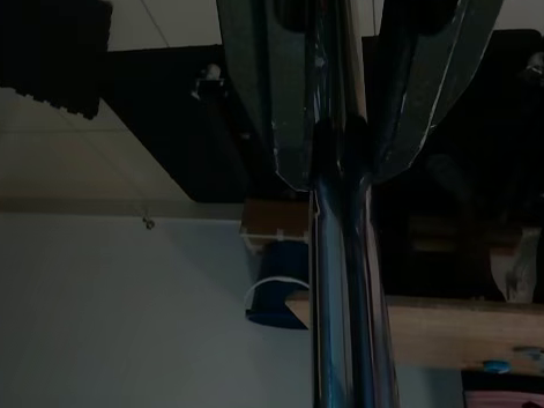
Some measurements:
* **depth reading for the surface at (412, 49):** 6.8 cm
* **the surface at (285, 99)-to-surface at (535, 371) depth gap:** 88.8 cm
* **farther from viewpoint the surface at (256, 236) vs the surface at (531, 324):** The surface at (256, 236)
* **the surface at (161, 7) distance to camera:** 100.2 cm
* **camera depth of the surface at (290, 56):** 6.9 cm
